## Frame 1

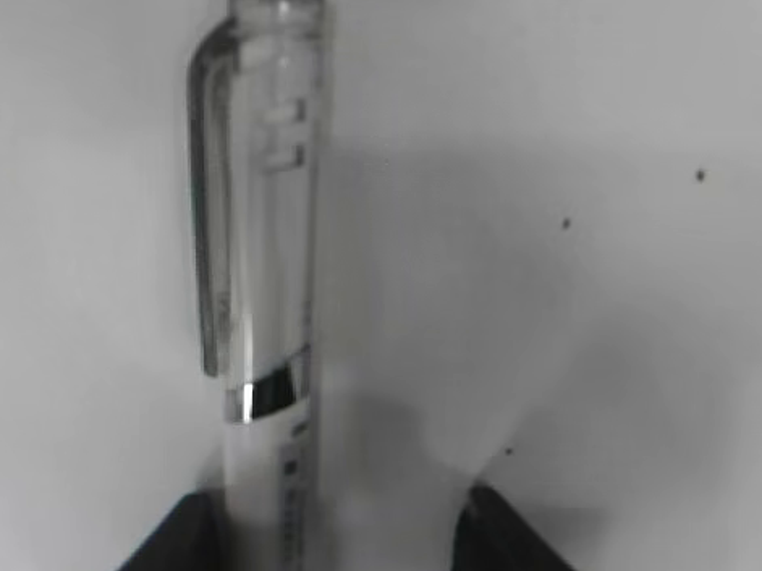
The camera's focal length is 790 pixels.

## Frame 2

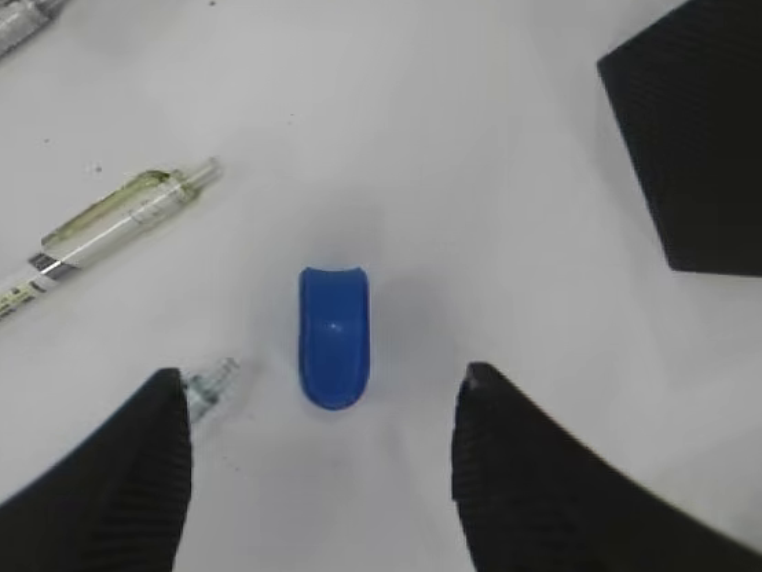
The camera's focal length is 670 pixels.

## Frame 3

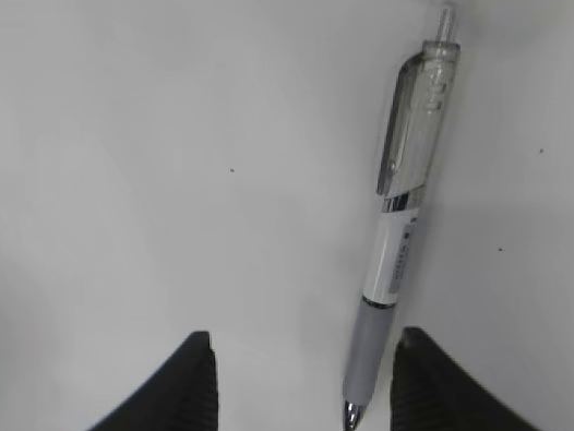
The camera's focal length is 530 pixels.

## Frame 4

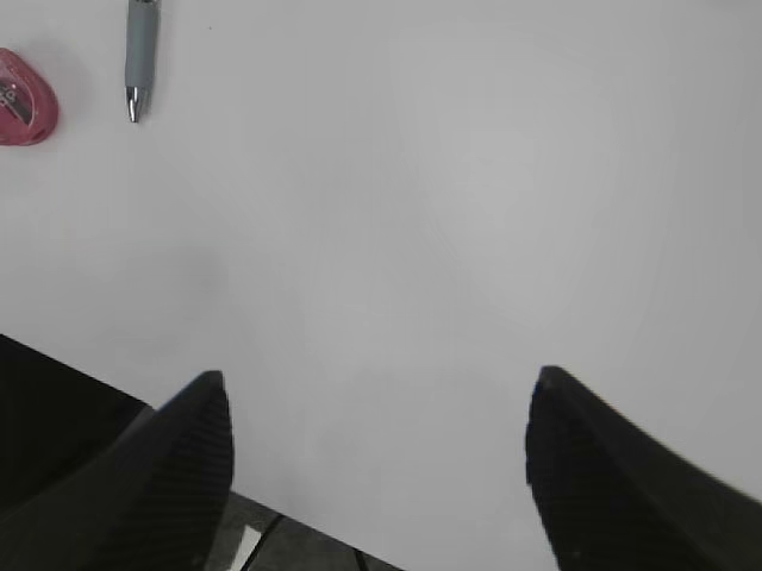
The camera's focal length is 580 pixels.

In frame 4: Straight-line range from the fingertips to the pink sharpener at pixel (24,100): 236 mm.
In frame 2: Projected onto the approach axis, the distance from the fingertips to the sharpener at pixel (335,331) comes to 56 mm.
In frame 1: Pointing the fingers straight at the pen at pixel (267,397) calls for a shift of 8 mm to the left and 25 mm up.
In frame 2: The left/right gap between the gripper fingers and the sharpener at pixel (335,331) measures 6 mm to the right.
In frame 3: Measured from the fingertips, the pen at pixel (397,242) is 63 mm away.
